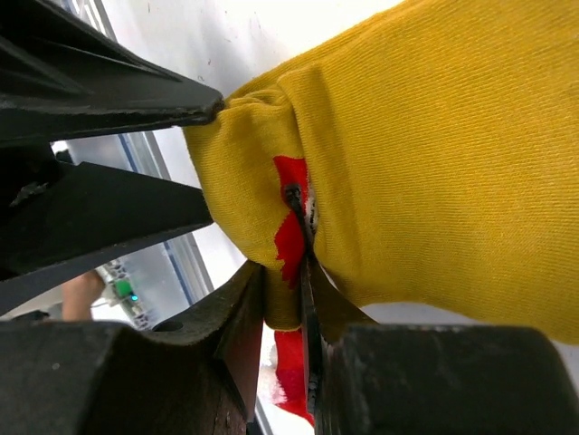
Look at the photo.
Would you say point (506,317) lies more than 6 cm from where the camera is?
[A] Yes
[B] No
[A]
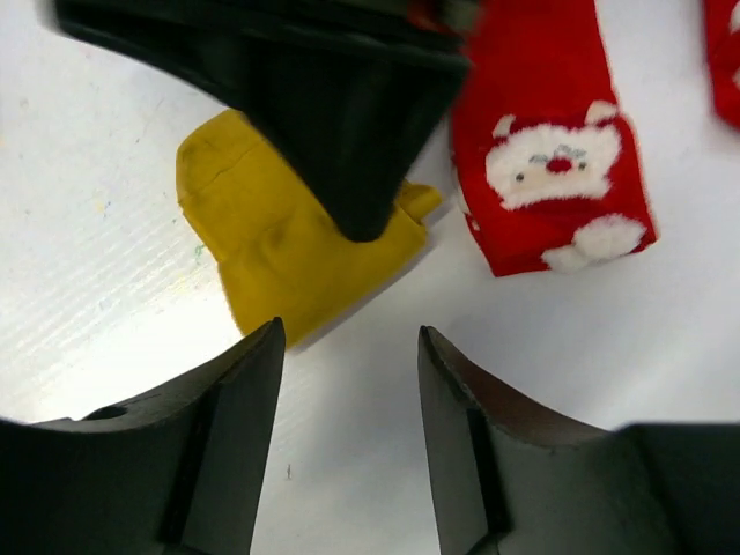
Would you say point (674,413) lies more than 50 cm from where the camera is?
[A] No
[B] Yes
[A]
